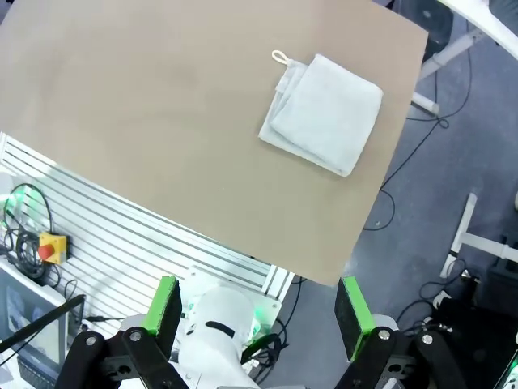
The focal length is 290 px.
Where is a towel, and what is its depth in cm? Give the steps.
Pixel: (324, 109)
Edge pixels: (275, 90), (369, 132)
Size in pixels = √((369 − 275)² + (132 − 90)²) = 103 px
Real size ≈ 18.8 cm
Distance = focal length × real size / size in pixels = 290 × 18.8 / 103 = 52.9 cm
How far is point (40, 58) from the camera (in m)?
0.536
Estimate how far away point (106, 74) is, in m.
0.533
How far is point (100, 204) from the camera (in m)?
0.694
